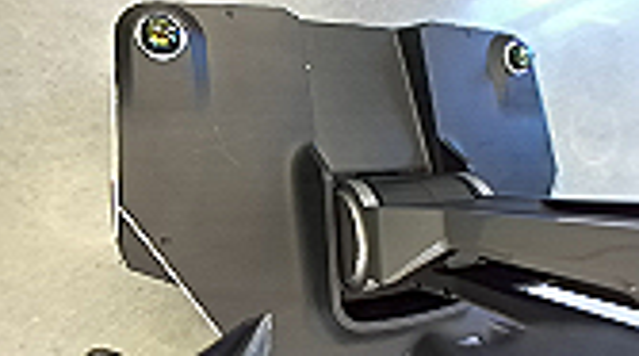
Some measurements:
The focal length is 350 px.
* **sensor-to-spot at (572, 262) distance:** 20.2 centimeters
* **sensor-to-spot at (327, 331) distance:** 40.2 centimeters
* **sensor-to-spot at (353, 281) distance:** 36.9 centimeters
